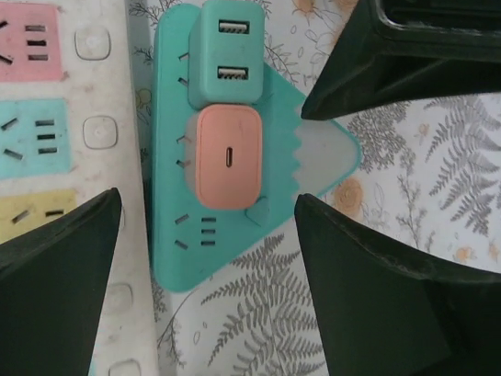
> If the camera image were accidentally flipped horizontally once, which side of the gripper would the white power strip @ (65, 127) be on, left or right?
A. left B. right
B
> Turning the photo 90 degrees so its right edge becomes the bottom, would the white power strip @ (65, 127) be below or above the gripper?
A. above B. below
A
